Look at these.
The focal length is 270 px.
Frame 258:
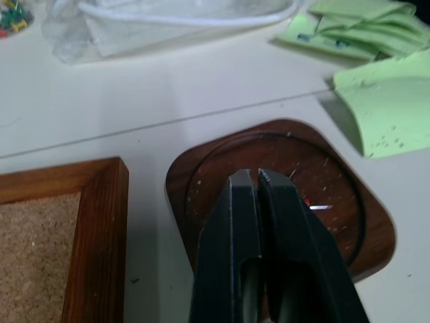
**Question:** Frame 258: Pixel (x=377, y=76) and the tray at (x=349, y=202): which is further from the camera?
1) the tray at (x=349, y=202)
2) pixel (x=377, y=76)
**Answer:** 2) pixel (x=377, y=76)

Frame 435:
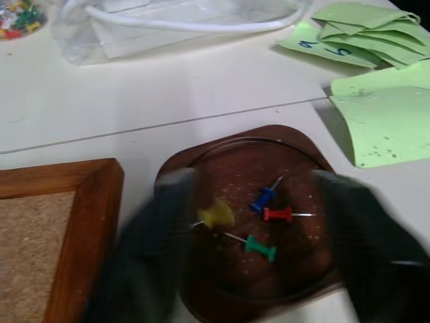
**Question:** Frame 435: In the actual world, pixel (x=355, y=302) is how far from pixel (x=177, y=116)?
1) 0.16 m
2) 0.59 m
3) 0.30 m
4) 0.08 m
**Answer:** 1) 0.16 m

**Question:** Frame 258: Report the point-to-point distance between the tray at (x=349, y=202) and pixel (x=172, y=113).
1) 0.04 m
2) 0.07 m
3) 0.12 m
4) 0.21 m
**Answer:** 3) 0.12 m

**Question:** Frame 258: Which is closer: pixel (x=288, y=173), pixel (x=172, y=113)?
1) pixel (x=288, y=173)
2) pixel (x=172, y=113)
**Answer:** 1) pixel (x=288, y=173)

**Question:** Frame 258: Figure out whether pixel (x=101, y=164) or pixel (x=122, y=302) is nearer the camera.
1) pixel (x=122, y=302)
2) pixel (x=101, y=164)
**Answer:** 1) pixel (x=122, y=302)

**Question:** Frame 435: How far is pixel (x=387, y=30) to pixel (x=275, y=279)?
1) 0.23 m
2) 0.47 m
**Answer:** 1) 0.23 m

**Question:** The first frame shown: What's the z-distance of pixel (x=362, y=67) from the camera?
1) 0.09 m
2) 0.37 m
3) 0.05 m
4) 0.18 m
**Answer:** 4) 0.18 m

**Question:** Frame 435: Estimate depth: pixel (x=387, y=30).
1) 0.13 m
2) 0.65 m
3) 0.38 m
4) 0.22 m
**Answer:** 4) 0.22 m

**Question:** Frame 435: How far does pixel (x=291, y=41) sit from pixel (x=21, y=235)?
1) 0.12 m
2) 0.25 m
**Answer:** 2) 0.25 m

